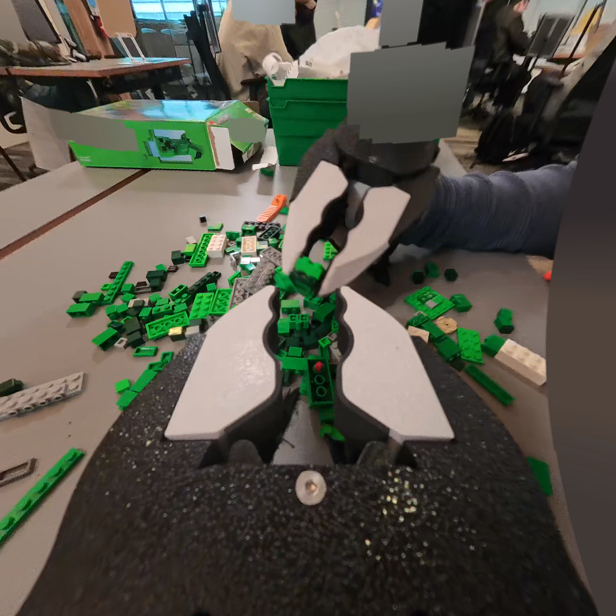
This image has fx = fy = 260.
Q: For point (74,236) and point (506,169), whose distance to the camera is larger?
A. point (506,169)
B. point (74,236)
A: A
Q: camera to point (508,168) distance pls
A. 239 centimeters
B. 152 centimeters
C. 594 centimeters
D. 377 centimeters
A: A
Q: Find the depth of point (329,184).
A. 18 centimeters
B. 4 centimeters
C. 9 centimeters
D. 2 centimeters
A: A
